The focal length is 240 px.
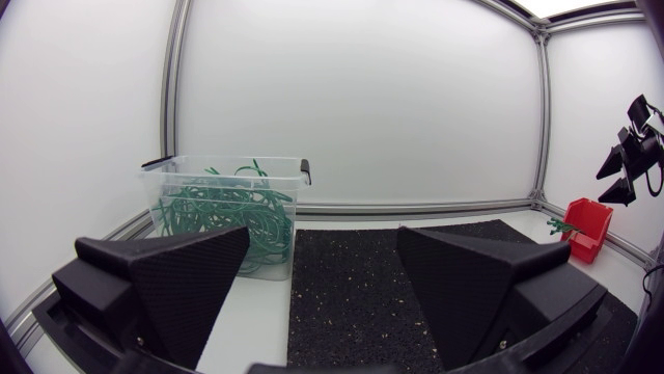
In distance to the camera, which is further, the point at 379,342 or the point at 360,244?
the point at 360,244

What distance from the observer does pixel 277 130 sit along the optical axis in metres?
0.609

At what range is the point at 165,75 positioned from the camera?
0.498 meters

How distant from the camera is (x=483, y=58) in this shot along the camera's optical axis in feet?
1.950

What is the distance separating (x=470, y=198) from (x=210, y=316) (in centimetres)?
82.8

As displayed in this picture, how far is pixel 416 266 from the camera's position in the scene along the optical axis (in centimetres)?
8.5

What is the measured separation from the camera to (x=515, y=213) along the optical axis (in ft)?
2.115

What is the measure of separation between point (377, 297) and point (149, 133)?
0.623 metres

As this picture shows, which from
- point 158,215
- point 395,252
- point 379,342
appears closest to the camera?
point 379,342

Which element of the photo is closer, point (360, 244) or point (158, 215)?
point (158, 215)

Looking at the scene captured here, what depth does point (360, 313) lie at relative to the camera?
0.872 feet

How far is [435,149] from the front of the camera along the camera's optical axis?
2.116 feet

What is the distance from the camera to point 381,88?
0.603m

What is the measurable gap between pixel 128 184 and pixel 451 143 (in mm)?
886

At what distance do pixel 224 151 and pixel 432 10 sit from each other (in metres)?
0.759

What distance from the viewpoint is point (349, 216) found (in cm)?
62.0

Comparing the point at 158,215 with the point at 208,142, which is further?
the point at 208,142

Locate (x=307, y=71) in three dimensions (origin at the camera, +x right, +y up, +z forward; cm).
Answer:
(-3.9, 25.8, 58.2)

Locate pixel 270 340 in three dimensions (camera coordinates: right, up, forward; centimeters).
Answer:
(-6.2, -20.5, 22.3)

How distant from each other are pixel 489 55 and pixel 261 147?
812mm

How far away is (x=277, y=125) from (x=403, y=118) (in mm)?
346

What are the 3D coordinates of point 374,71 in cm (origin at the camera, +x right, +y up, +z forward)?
(14.1, 26.7, 59.1)

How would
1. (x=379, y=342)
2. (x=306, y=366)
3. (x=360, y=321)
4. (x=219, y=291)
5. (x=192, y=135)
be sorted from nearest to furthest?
(x=219, y=291) → (x=306, y=366) → (x=379, y=342) → (x=360, y=321) → (x=192, y=135)
